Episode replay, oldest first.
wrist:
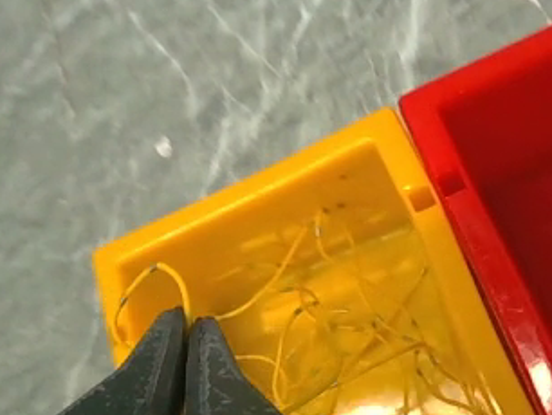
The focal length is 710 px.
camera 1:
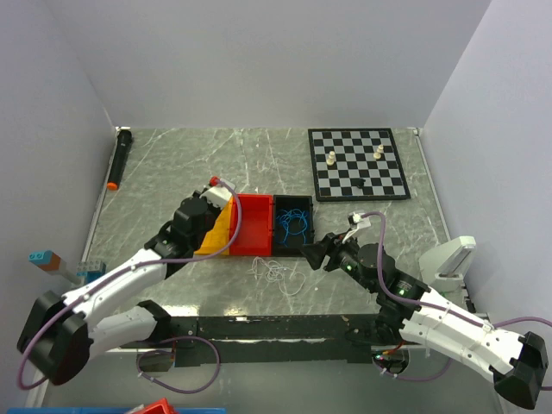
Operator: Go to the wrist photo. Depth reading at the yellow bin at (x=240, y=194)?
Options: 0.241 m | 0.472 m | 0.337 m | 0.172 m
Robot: 0.241 m
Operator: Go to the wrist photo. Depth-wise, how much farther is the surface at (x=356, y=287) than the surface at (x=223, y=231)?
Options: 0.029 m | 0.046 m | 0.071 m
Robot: 0.046 m
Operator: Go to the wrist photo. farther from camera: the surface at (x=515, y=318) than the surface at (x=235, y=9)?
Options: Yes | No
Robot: No
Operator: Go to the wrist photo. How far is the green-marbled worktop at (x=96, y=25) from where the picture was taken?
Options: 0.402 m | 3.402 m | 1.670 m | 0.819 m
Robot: 0.402 m
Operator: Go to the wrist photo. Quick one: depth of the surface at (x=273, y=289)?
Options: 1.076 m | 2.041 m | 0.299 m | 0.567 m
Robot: 0.299 m
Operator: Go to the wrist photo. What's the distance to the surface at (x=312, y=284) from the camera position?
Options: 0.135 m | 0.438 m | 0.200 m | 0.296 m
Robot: 0.296 m
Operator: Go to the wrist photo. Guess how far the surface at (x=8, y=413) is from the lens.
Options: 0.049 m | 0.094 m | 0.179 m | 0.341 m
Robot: 0.341 m
